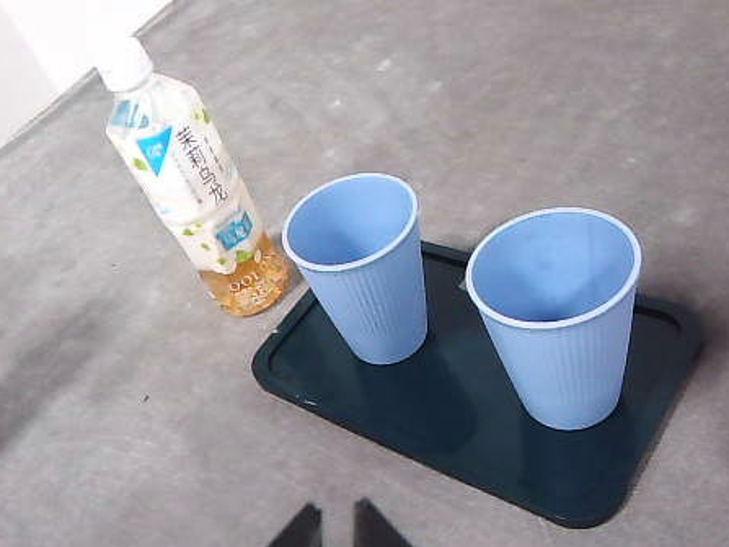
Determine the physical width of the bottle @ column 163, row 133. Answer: 0.059 m.
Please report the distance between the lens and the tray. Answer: 0.454 m.
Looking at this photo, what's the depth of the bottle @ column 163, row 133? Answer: 0.429 m.
